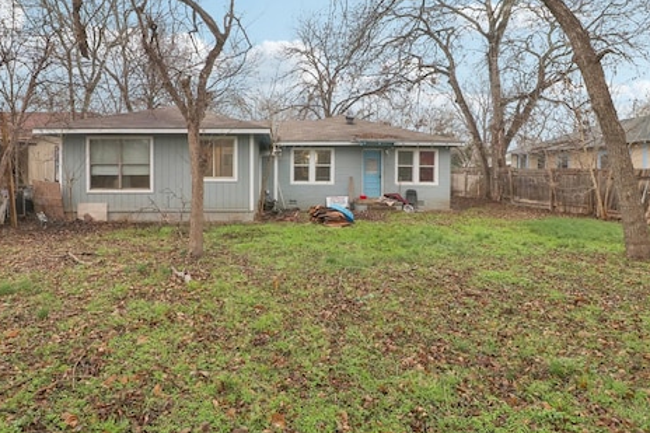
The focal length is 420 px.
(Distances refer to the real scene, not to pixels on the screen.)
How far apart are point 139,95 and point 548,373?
21.7m

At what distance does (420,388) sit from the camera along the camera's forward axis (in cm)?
321

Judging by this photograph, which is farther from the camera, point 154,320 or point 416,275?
point 416,275

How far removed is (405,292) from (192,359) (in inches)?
111

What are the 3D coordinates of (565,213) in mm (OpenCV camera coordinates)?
(8288, -160, 15204)

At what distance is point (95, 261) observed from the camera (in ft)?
22.0

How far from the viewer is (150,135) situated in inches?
434

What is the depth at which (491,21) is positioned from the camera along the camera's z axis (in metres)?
18.8

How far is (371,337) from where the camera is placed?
4077 millimetres

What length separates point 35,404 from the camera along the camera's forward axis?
282 cm

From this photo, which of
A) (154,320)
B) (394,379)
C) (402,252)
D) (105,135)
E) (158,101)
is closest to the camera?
(394,379)

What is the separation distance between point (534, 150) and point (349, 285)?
20208 millimetres

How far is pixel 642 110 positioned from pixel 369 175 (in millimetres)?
21283

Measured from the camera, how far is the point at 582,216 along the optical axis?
1422cm

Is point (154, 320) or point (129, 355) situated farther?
point (154, 320)

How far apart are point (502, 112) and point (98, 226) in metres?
17.8

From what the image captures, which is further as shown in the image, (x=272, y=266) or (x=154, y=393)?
(x=272, y=266)

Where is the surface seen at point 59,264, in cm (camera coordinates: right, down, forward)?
(-433, 77, 653)

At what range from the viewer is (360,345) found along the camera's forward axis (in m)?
3.89

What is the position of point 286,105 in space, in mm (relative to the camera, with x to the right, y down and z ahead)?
(-2747, -7806, 28529)

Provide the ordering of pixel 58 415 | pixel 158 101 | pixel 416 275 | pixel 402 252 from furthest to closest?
pixel 158 101, pixel 402 252, pixel 416 275, pixel 58 415

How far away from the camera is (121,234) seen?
30.6 ft

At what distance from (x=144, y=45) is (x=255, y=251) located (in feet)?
12.7
